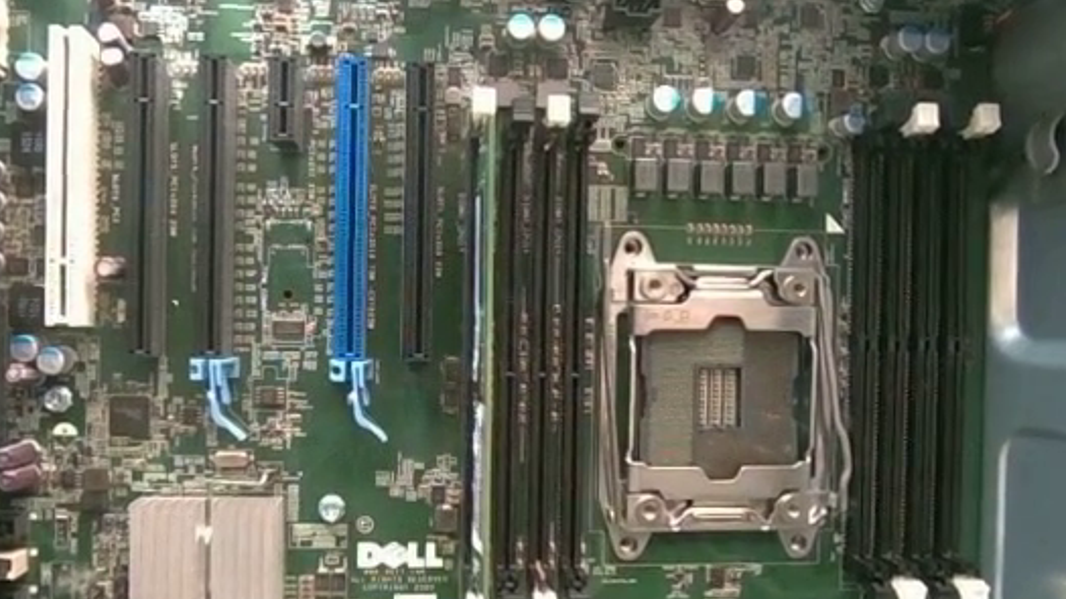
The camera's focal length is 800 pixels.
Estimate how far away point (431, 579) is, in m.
0.252
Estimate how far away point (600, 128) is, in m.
0.254
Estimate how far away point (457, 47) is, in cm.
25.1
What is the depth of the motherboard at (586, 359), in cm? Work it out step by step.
True size ≈ 30.5 cm
Edge pixels: (7, 371), (977, 352)
Size in pixels = √((977 − 7)² + (371 − 352)²) = 970 px
Depth = focal length × true size / size in pixels = 800 × 30.5 / 970 = 25.2 cm
